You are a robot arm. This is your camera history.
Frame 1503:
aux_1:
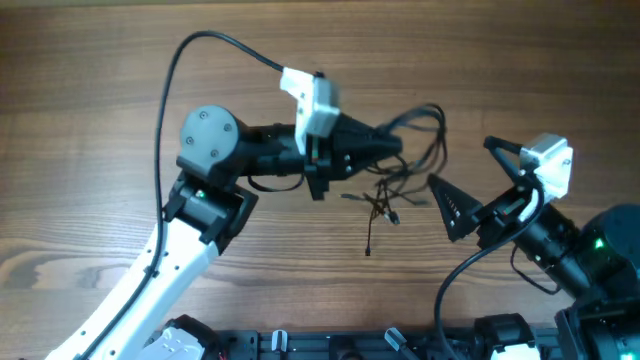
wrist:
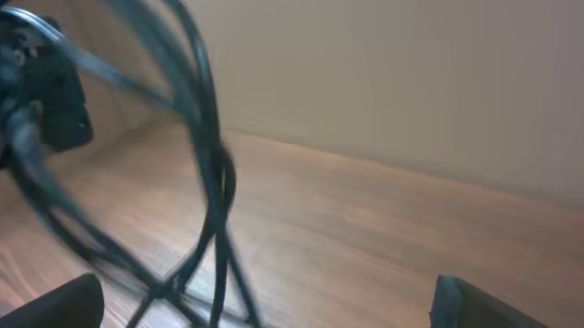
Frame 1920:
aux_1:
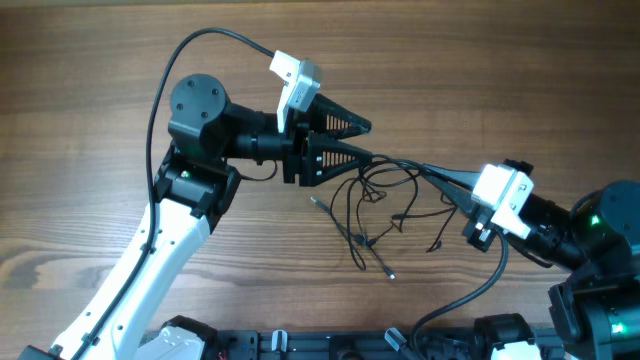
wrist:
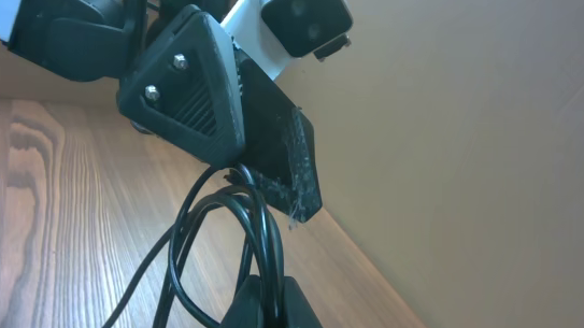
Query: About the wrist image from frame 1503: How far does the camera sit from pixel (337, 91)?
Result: Roughly 723 millimetres from the viewpoint.
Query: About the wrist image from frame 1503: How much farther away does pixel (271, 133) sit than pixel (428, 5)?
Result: My estimate is 355 millimetres.
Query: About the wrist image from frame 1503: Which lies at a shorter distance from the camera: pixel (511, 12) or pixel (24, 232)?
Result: Looks like pixel (511, 12).
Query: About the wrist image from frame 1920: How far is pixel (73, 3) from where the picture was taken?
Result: 205 millimetres, roughly.
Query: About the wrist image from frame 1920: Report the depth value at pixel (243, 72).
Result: About 203 millimetres from the camera.
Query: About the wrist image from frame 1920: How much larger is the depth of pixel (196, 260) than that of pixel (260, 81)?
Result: Pixel (196, 260) sits 389 millimetres further back.
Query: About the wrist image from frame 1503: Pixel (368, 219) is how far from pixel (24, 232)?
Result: That's roughly 728 millimetres.
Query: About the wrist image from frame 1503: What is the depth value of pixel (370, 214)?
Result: Roughly 638 millimetres.
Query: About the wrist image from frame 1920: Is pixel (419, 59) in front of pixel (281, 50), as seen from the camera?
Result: no
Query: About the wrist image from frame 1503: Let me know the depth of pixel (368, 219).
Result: 627 millimetres or so.
